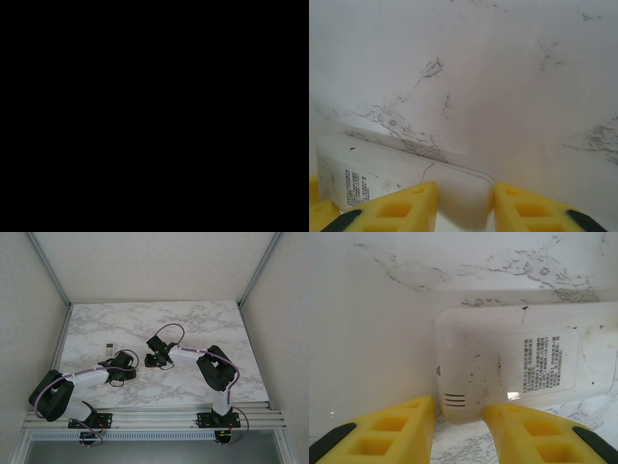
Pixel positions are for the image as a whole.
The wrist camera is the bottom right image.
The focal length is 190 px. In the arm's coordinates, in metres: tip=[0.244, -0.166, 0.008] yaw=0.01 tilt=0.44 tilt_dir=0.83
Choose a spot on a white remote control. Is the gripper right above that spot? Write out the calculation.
White remote control: pixel (473, 343)
Going straight down, the gripper lands at: (464, 406)
Offset right in the image: about -0.001 m
Offset up in the image: about 0.034 m
Image right, in the arm's axes = (cos(yaw), sin(yaw)) = (cos(0.01), sin(0.01)) = (1.000, 0.010)
Image up, in the arm's axes = (-sin(yaw), cos(yaw)) = (-0.010, 1.000)
Move = offset right * image right + offset up * image up = -0.001 * (1.000, 0.010) + 0.034 * (-0.010, 1.000) = (-0.001, 0.034) m
Goal = tip + move = (0.244, -0.166) + (-0.001, 0.034) = (0.243, -0.132) m
Length of the move = sqrt((-0.001)^2 + 0.034^2) = 0.034 m
Lined up (within 0.02 m)? 0.034 >= 0.02, so no
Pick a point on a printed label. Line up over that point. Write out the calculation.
Printed label: pixel (541, 362)
Going straight down, the gripper lands at: (464, 406)
Offset right in the image: about 0.032 m
Offset up in the image: about 0.024 m
Image right, in the arm's axes = (cos(yaw), sin(yaw)) = (cos(0.01), sin(0.01)) = (1.000, 0.010)
Image up, in the arm's axes = (-sin(yaw), cos(yaw)) = (-0.010, 1.000)
Move = offset right * image right + offset up * image up = 0.032 * (1.000, 0.010) + 0.024 * (-0.010, 1.000) = (0.032, 0.024) m
Goal = tip + move = (0.244, -0.166) + (0.032, 0.024) = (0.276, -0.142) m
Length of the move = sqrt(0.032^2 + 0.024^2) = 0.040 m
Already lined up (within 0.02 m)? 0.040 >= 0.02, so no
